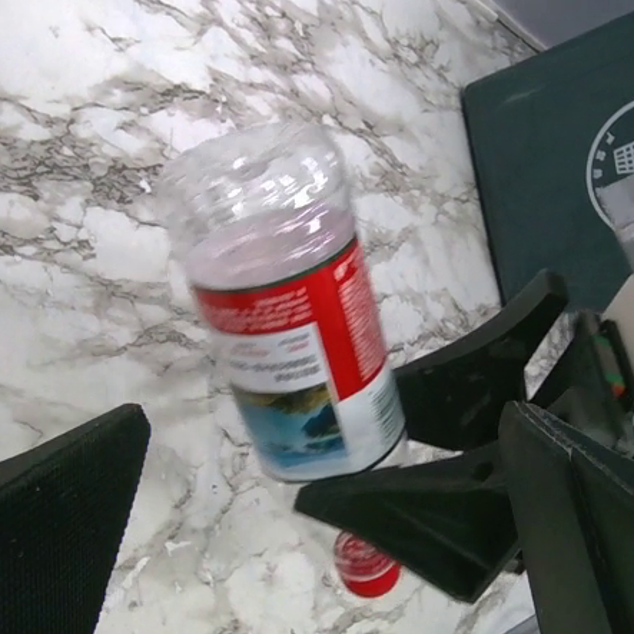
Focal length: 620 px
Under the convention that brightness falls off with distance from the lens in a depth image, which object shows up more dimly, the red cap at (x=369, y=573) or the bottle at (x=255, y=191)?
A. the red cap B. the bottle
A. the red cap
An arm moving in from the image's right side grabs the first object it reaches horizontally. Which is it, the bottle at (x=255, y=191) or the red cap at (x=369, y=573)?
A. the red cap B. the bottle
A. the red cap
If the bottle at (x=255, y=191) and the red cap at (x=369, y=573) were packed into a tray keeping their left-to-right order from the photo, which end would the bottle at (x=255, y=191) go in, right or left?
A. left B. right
A. left
